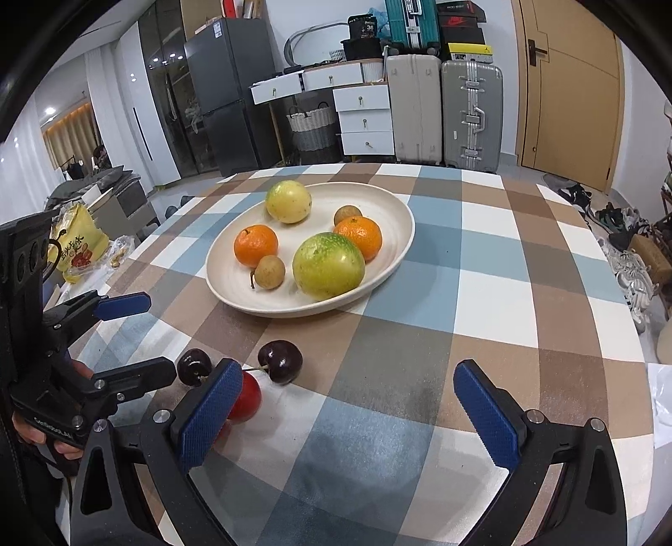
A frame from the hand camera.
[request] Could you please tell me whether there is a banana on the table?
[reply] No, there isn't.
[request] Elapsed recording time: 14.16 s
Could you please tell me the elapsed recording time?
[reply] 14.16 s
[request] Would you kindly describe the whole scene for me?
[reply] A table with a checked cloth stands in a room, with a plate of assorted fruit on it and a few small dark and red fruits lying nearby. Black gripper jaws with blue pads reach in from the edges of the view. Behind the table are a dark refrigerator, white drawers, suitcases and a wooden door.
[request] Less than 100 mm from the camera: is that where the plate @ x=399, y=223 is? Return JSON.
[reply] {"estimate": false}
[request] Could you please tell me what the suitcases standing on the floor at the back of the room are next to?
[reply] They are standing next to a white set of drawers.
